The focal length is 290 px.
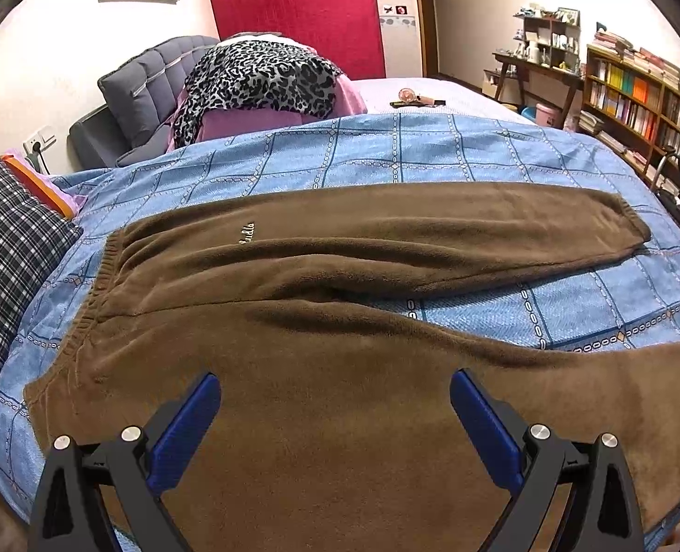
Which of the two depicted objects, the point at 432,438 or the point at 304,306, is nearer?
the point at 432,438

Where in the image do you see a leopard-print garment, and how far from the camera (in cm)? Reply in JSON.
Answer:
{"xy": [255, 87], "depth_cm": 80.7}

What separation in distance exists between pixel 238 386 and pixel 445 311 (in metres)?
0.201

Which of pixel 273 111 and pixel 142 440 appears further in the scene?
pixel 273 111

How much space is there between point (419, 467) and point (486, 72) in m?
4.105

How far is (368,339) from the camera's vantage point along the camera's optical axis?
0.236 m

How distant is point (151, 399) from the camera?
20.5cm

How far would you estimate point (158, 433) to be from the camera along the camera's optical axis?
64mm

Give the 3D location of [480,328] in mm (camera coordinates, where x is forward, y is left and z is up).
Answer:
(243, -133, -48)

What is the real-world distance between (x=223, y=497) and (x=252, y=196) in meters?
0.390

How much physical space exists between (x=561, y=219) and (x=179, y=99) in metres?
1.636

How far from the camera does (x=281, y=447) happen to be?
18.1cm

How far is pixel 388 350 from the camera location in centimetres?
22.8

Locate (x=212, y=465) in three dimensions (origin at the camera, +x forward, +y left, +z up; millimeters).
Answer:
(169, 99, -147)

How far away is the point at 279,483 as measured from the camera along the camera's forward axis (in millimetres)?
162

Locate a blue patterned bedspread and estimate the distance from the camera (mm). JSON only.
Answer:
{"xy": [432, 143], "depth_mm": 500}

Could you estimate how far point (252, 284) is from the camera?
0.274 metres

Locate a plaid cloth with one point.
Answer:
[5,263]

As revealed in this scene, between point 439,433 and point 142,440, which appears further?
point 439,433

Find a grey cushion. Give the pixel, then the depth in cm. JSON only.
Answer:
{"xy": [144, 92], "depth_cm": 87.9}

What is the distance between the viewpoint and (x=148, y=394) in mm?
208
